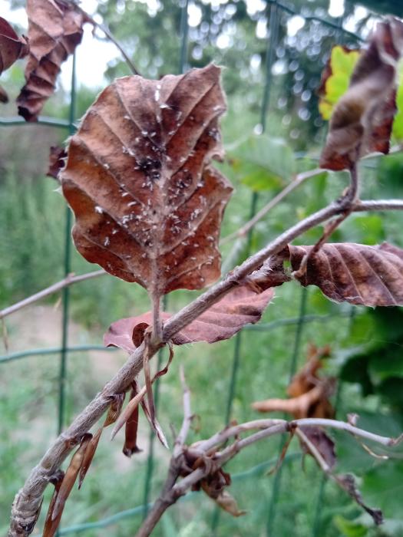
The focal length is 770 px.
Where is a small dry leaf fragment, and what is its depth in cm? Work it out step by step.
Pixel: (150, 179)
Edges: (147, 288), (156, 80)
Apparent span = √((156 - 147)² + (288 - 80)²) = 208 px
Actual span ≈ 5.1 cm
Depth = focal length × actual span / apparent span = 770 × 5.1 / 208 = 18.9 cm
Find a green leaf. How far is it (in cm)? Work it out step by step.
Pixel: (337, 78)
Edges: (323, 118), (347, 48)
Apparent span = √((347 - 323)² + (118 - 48)²) = 74 px
Actual span ≈ 2.6 cm
Depth = focal length × actual span / apparent span = 770 × 2.6 / 74 = 27.1 cm
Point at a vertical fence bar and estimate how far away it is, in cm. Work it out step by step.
Pixel: (67, 270)
Edges: (61, 429), (73, 55)
Apparent span = √((73 - 61)² + (429 - 55)²) = 374 px
Actual span ≈ 17.9 cm
Depth = focal length × actual span / apparent span = 770 × 17.9 / 374 = 36.9 cm
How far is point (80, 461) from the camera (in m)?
0.199
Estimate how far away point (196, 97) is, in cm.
18.9
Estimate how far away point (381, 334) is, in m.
0.382
